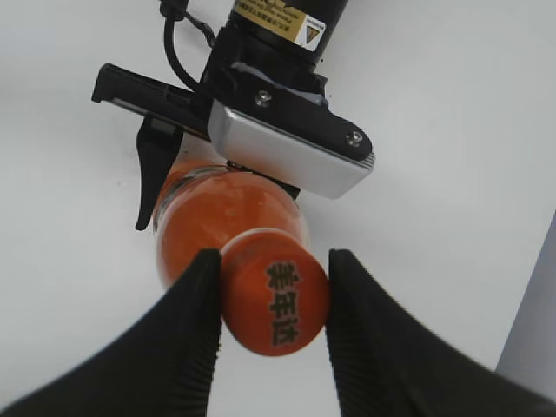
Query: In terms of depth, which comes first from the camera: the cap at (273,300) or the spot at pixel (156,334)?
1) the cap at (273,300)
2) the spot at pixel (156,334)
Result: 2) the spot at pixel (156,334)
Query: Checking: how far is the spot at pixel (10,76) from the cap at (273,300)?
1) 0.287 metres
2) 0.088 metres
3) 0.159 metres
4) 0.049 metres
Result: 1) 0.287 metres
Query: What's the distance between the spot at pixel (361,184) and the spot at pixel (443,57)?
1) 0.073 metres
2) 0.138 metres
Result: 2) 0.138 metres
Query: Less than 0.2 metres from the camera: is that where the spot at pixel (354,336) is?
1) Yes
2) No
Result: 1) Yes
Query: Let me check the distance from the spot at pixel (7,242) to the spot at pixel (156,334).
1) 0.285 metres
2) 0.178 metres
Result: 1) 0.285 metres
Query: Would the spot at pixel (7,242) be more than 0.67 metres from the camera in this shot?
1) Yes
2) No
Result: 2) No
